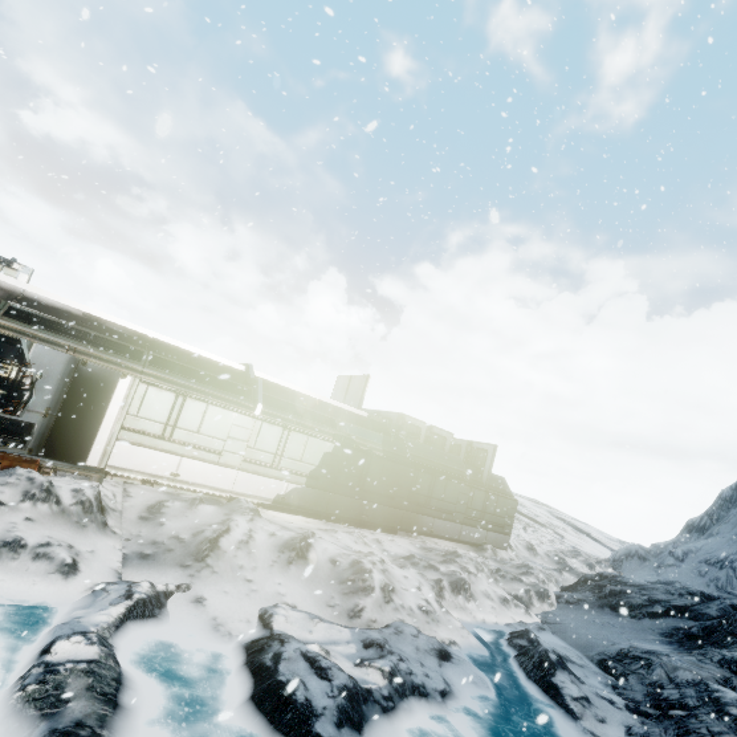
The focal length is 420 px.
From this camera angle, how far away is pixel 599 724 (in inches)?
295

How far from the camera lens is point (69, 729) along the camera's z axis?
393 centimetres

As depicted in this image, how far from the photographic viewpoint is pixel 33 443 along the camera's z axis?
10695mm

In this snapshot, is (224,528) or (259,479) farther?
(259,479)

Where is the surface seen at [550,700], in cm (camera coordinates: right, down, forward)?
(356, 653, 795)

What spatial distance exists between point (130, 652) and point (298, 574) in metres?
4.23

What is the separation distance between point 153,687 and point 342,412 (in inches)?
540

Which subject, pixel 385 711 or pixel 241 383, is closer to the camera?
pixel 385 711

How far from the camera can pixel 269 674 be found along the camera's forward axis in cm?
573

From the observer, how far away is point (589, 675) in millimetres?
9990

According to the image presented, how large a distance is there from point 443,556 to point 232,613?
30.7ft

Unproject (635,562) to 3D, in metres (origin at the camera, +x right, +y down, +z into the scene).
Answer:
(18.12, 13.35, 28.15)

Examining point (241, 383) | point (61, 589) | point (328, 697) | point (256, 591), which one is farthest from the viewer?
point (241, 383)

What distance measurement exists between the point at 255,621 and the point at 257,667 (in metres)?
1.79

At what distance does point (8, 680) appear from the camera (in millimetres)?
4684

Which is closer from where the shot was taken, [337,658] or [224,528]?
[337,658]

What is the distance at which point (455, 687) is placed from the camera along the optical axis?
738 cm

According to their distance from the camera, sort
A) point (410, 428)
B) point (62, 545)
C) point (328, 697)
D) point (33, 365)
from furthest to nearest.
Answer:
point (410, 428)
point (33, 365)
point (62, 545)
point (328, 697)

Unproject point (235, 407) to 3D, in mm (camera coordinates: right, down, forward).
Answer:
(-4401, 1367, 13910)

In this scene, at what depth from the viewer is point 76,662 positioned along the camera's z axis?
4.76 meters

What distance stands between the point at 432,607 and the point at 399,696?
4.26m

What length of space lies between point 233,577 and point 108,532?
2.86 m

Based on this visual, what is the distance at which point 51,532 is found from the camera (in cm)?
769
